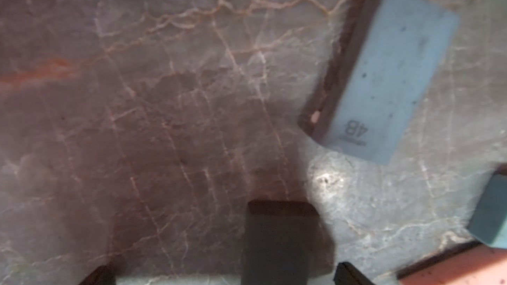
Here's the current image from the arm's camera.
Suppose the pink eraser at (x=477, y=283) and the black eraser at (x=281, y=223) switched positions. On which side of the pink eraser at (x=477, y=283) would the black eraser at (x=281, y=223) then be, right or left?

right

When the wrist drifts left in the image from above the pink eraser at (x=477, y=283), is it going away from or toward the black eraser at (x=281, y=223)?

toward

